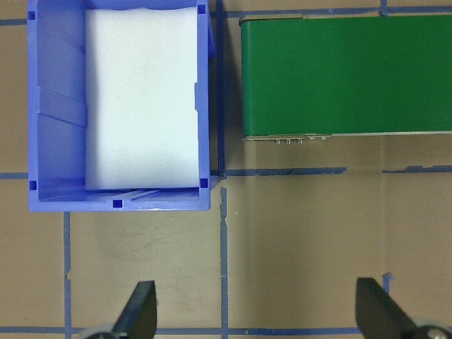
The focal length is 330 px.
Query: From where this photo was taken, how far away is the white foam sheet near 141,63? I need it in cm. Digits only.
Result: 46.6
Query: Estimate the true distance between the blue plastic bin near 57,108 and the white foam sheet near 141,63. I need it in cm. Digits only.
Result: 13.1
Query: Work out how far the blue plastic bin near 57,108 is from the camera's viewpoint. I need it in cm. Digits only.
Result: 40.4
